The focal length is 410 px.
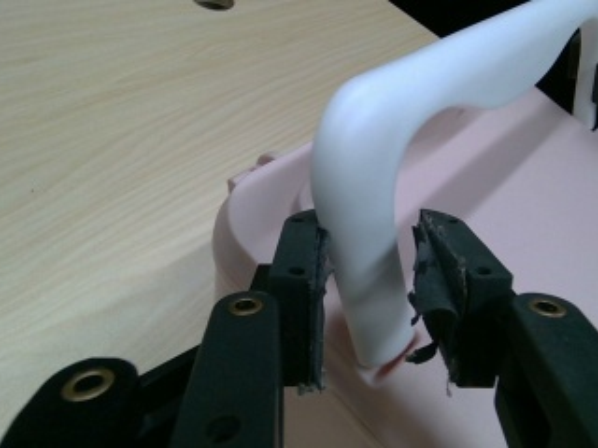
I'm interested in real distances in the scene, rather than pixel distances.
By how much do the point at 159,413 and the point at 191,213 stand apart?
0.835 feet

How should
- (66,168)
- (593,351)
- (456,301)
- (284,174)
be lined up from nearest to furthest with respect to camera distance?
(593,351), (456,301), (284,174), (66,168)

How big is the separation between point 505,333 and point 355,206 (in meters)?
0.039

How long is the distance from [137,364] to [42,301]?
7.0 centimetres

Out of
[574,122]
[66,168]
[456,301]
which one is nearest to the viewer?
[456,301]

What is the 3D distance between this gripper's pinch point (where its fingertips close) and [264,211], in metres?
0.042

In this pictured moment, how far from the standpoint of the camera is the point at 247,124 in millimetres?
378

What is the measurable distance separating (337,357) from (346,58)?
435 mm

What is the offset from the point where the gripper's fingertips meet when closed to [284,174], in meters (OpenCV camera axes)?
(-0.025, -0.026, 0.044)

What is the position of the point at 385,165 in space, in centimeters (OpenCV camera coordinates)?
(2.0, -1.3, 9.1)

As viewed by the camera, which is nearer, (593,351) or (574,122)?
(593,351)

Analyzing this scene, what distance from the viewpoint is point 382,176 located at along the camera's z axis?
91 mm

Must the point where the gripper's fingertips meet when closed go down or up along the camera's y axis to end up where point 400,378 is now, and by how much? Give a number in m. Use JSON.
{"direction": "down", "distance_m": 0.033}

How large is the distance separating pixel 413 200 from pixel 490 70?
0.066 metres

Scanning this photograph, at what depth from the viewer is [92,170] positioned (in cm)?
31.4

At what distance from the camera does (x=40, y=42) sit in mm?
383

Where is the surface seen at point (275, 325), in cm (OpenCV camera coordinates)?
(-0.4, 1.6, 6.6)

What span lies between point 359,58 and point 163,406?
483 millimetres

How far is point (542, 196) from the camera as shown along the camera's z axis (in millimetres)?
188

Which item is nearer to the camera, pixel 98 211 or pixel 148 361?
pixel 148 361

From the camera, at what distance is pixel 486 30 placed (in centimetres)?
11.8

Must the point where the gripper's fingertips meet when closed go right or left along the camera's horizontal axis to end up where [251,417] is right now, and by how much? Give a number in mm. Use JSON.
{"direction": "left", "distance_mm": 26}

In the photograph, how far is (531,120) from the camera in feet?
0.703

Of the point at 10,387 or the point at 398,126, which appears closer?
the point at 398,126

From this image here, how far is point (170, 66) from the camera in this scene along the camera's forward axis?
1.316 feet

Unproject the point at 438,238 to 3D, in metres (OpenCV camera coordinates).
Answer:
(0.031, 0.003, 0.089)

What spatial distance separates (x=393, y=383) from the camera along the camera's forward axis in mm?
105
